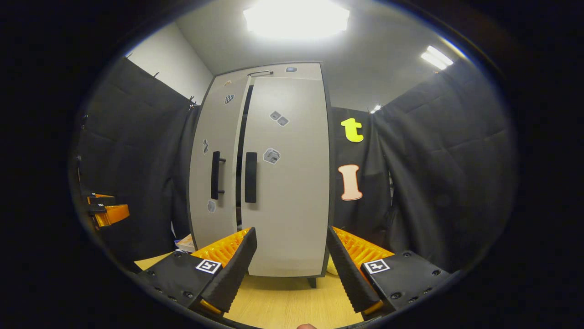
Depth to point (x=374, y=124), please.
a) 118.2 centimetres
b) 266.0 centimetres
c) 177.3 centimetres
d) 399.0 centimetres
a)
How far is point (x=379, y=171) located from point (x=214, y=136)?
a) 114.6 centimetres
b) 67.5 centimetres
a)
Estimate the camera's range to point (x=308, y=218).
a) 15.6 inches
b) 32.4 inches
a)
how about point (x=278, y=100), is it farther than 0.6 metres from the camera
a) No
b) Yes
a)
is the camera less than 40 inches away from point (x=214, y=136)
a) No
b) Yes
b)
